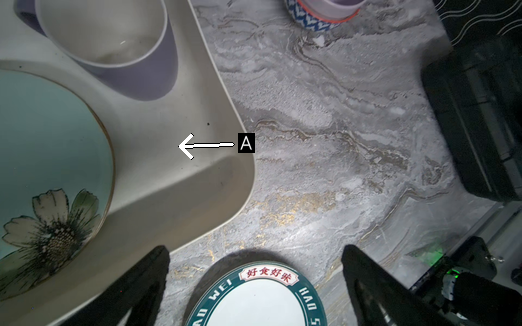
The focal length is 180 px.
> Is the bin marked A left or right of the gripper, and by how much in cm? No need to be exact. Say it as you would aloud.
left: nine centimetres
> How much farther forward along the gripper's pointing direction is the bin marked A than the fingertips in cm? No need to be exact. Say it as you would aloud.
fifteen centimetres
